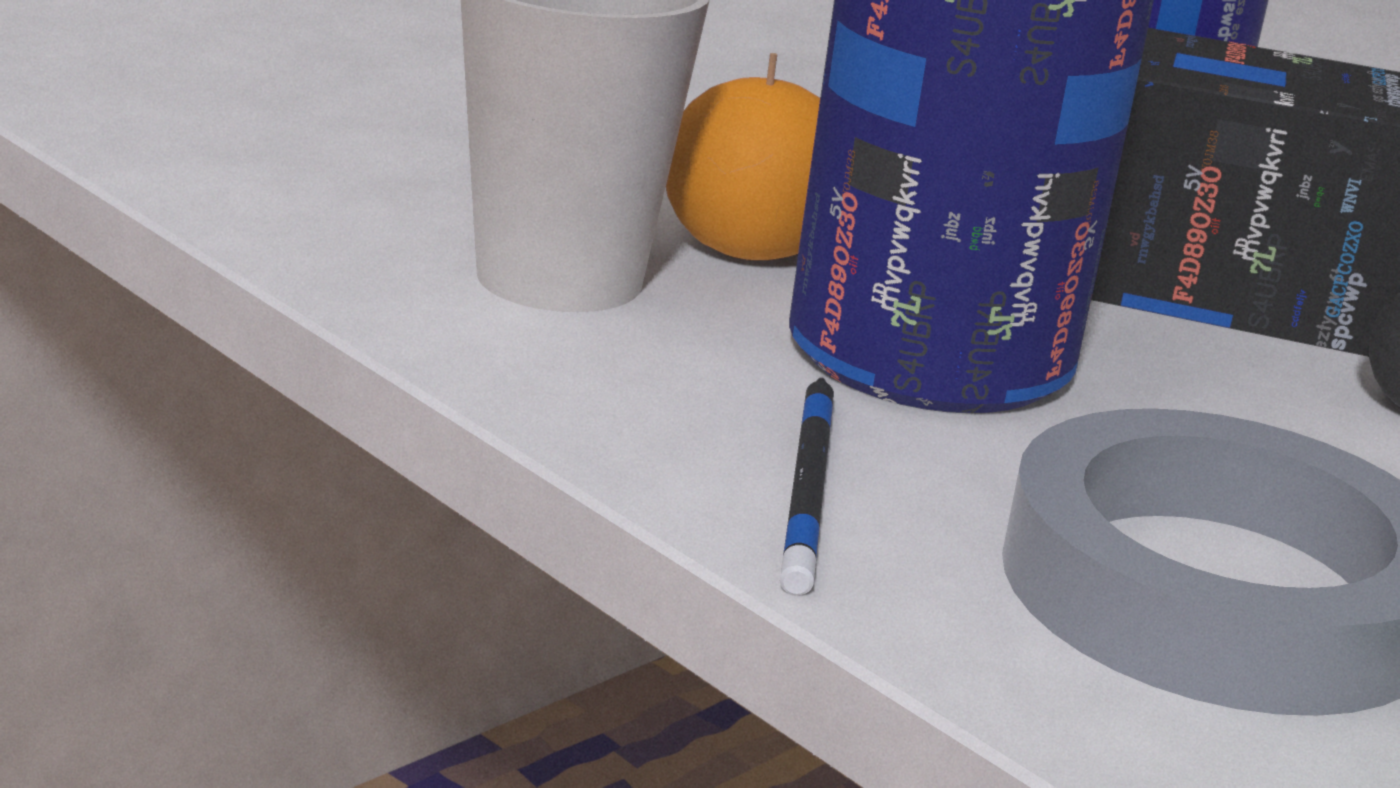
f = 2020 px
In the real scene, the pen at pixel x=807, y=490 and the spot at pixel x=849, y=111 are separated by 11.4cm, point to point.
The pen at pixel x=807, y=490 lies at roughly 51.3cm from the camera.
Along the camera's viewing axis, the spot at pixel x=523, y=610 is 145.3cm out.
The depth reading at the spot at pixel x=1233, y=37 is 74.1cm.
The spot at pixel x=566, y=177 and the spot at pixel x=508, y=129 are 2.2cm apart.
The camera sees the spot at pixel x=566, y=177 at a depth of 59.4cm.
